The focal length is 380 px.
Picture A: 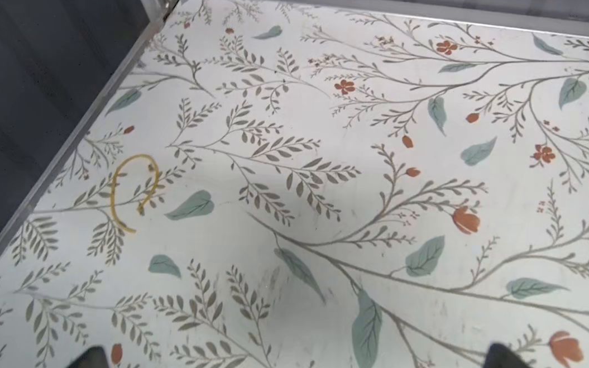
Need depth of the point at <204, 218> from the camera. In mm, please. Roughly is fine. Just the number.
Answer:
249
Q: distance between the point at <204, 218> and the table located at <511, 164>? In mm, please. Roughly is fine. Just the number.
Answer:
204
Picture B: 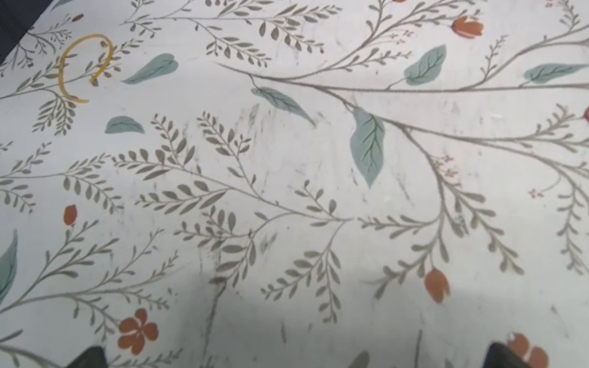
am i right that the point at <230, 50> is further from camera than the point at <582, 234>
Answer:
yep
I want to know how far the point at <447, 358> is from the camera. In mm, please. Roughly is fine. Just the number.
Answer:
123
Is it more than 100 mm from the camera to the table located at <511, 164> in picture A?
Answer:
yep
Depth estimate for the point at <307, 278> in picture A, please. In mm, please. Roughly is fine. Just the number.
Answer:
224
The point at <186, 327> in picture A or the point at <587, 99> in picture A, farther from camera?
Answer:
point at <587, 99> in picture A
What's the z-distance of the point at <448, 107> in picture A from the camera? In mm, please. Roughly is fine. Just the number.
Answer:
275
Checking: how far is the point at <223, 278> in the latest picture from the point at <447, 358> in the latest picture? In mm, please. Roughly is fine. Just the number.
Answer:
81
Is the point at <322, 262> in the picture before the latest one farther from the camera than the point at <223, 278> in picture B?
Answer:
yep
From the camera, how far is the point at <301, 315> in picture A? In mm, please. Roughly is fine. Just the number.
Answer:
215
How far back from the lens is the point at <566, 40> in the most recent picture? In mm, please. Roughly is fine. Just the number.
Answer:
180
